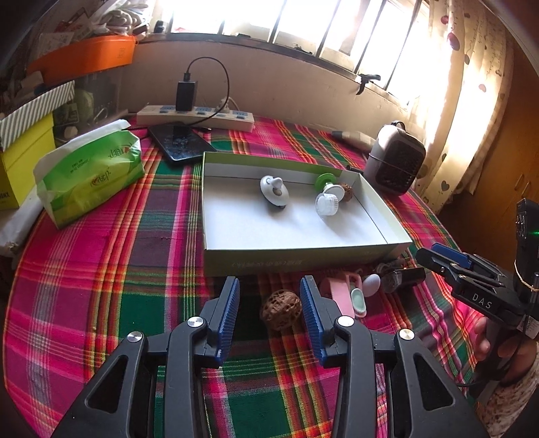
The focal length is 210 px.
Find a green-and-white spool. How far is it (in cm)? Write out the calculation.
Location: (325, 181)
Endpoints: (316, 178), (345, 192)
Span in pixels = sqrt((345 - 316)^2 + (192 - 178)^2) = 32 px
Actual span: about 4.3 cm
Depth = focal length * actual span / span in pixels = 210 * 4.3 / 32 = 28.2 cm
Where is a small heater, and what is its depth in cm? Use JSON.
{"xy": [394, 165], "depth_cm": 32.6}
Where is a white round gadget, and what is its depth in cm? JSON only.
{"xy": [275, 191], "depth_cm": 23.4}
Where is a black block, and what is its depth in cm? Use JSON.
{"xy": [404, 278], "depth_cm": 18.3}
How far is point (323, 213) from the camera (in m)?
0.246
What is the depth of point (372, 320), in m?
0.168
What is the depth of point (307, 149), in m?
0.416
